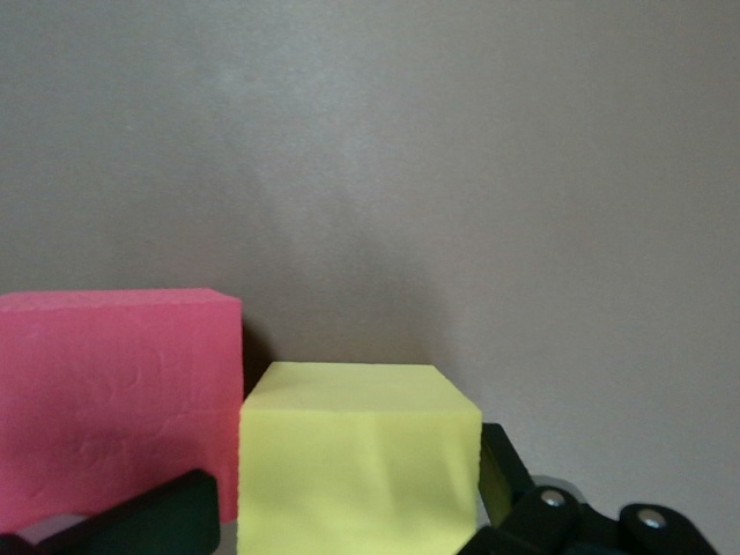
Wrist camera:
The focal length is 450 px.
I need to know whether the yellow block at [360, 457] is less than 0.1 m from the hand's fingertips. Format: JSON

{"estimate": true}

